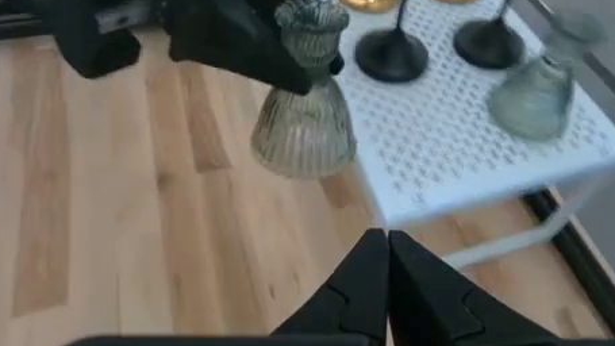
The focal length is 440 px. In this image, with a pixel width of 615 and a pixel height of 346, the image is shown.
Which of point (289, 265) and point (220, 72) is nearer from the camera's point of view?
point (289, 265)

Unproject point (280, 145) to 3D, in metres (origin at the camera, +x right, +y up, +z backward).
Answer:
(-0.015, 0.016, -0.263)

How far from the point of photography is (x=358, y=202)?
48.7 cm

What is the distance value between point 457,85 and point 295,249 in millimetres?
225

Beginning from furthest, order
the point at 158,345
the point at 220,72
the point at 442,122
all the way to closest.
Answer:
the point at 220,72, the point at 442,122, the point at 158,345

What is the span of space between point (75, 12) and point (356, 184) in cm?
34.5

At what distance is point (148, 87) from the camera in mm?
582

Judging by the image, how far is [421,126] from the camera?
35.0 cm

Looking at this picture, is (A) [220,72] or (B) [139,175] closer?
(B) [139,175]

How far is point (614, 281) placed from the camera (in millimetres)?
420

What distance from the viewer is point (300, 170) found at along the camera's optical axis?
10.52 inches

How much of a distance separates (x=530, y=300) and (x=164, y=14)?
41.2cm

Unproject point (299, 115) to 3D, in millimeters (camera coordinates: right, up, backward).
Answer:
(-4, 33, -253)

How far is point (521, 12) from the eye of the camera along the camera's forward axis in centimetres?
217.3

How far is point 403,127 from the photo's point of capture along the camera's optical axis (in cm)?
34.8

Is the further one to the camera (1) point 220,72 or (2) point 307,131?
(1) point 220,72

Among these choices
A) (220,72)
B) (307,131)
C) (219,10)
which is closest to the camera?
(219,10)

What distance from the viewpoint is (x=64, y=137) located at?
1.746 feet

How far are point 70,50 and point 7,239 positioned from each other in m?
0.322

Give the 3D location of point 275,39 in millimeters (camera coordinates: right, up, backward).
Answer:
(-16, 69, -231)

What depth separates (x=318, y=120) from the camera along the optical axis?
0.845ft

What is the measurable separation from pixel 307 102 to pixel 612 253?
1.581m

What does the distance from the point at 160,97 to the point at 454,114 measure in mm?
378
